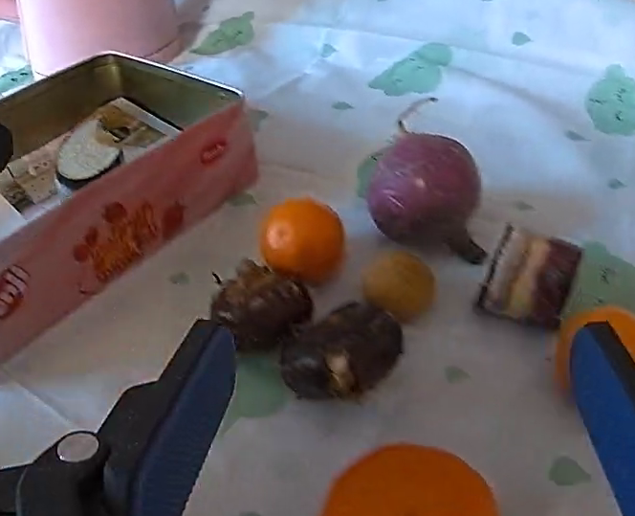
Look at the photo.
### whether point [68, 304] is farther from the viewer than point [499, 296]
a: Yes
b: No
a: Yes

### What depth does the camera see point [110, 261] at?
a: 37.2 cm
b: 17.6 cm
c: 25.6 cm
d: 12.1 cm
c: 25.6 cm

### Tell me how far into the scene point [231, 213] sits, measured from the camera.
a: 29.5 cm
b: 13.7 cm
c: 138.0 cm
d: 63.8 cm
a: 29.5 cm

